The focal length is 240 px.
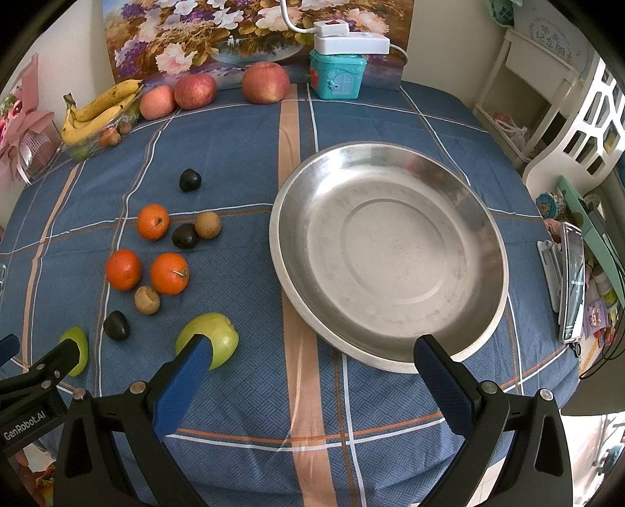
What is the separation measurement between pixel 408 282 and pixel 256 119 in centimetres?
28.2

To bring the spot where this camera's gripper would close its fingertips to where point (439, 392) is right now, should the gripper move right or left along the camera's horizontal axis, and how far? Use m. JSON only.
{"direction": "right", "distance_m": 0.049}

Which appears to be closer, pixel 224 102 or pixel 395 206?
pixel 395 206

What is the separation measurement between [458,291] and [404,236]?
0.076 m

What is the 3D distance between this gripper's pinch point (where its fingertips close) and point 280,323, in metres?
0.058

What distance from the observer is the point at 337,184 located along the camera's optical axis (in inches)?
9.14

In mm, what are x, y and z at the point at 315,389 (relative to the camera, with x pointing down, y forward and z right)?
(90, 161, 3)

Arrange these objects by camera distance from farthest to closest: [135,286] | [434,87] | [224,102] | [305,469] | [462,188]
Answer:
[434,87]
[224,102]
[462,188]
[135,286]
[305,469]

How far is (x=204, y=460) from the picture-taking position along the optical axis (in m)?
0.129

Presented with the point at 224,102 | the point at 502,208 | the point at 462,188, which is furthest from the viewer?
the point at 224,102

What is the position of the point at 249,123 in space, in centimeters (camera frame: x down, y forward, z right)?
(-19.6, 27.3, -8.4)

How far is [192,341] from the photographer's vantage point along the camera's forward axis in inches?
3.60

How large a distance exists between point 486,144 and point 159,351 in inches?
22.24

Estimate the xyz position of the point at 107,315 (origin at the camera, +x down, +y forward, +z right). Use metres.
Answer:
(0.047, 0.171, -0.202)

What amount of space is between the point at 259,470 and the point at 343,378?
10.1 centimetres

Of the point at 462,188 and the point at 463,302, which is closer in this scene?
the point at 463,302

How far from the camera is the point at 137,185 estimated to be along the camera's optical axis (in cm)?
23.5

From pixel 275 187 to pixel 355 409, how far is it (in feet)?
0.705

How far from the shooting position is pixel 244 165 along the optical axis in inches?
9.57

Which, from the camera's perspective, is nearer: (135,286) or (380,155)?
(135,286)

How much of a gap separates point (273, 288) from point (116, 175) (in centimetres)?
29.9

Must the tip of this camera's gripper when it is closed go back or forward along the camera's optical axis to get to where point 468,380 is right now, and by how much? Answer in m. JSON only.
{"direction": "back", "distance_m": 0.065}

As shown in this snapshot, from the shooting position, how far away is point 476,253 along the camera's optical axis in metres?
0.206

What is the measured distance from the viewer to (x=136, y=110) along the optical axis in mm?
272

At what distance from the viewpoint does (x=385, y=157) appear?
0.762 ft

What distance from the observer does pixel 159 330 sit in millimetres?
171

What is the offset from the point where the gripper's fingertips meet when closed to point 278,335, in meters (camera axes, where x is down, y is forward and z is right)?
(0.016, 0.048, -0.026)
